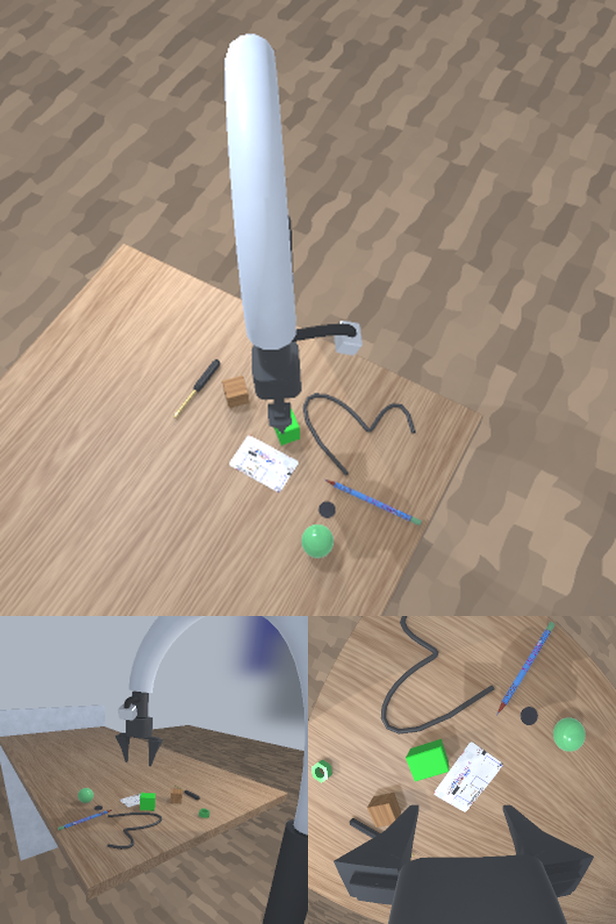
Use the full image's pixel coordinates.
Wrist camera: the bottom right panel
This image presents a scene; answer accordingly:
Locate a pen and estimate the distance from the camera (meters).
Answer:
(526, 666), 0.224 meters

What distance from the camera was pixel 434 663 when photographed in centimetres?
22.2

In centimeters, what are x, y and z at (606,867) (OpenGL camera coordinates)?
(34.9, -22.9, -39.2)

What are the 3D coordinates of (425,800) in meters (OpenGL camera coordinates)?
(-0.049, -0.041, -0.283)

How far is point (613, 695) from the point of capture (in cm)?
25.0

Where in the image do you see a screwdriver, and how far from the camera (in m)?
(365, 829), 0.281 m

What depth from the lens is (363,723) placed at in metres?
0.239

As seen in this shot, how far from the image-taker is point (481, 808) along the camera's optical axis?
295 mm

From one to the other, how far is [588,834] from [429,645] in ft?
1.303

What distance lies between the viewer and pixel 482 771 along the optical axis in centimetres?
27.4

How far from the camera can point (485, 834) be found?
1.027ft

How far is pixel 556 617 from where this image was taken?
0.926 m

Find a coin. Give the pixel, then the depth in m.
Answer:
(529, 716), 0.252 m

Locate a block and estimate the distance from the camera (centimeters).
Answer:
[428, 760], 22.2 centimeters

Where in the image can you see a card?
[469,777]

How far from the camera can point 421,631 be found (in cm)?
20.7

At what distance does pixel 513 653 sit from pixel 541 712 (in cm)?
8.2

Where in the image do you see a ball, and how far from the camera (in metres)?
(568, 735), 0.226 metres
